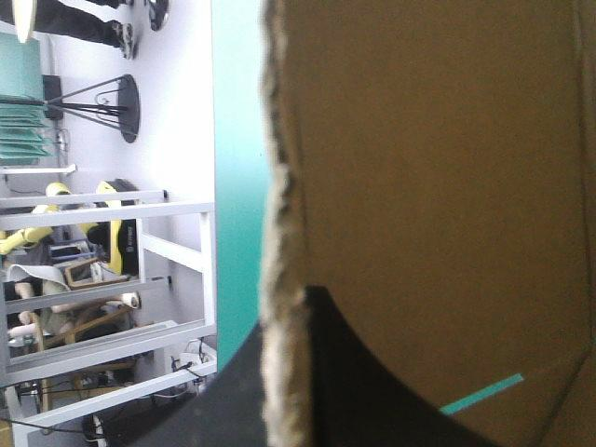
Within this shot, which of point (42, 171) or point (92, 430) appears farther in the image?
point (42, 171)

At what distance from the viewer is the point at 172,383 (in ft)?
4.814

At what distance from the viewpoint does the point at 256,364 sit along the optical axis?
81 mm

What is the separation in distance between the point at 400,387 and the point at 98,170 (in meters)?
2.696

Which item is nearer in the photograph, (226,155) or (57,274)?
(226,155)

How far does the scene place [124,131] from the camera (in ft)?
7.215

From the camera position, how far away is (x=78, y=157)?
276.7cm

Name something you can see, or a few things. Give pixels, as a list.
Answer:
- box [438, 168]

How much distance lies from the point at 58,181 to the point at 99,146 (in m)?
0.360

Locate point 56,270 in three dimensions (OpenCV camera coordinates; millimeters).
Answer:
(-1061, 313, 2075)

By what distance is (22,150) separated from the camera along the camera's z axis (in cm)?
210.0

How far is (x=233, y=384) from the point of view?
0.075m

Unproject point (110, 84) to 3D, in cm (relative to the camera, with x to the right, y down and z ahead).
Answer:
(-91.4, -58.0, 231.0)

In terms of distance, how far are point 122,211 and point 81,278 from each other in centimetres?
99.2

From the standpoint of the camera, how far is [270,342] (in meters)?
0.088

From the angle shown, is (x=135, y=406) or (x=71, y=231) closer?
(x=135, y=406)

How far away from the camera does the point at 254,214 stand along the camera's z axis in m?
0.503

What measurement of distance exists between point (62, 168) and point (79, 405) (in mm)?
1725
